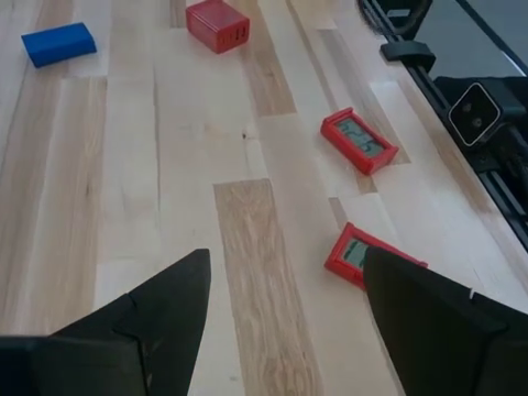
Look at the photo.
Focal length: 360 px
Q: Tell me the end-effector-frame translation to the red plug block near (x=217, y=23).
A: Should be 5.6 cm to the left, 10.4 cm up and 31.9 cm forward.
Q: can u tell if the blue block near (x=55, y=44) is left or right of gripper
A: I'd say left.
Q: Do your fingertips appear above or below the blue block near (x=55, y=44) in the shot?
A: The fingertips appear below the blue block near (x=55, y=44) in the shot.
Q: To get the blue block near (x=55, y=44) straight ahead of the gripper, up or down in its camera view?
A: It's up.
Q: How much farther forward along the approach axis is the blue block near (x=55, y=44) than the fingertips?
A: 28.5 cm along the approach axis.
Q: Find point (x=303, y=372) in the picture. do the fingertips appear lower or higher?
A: The fingertips are higher in the picture.
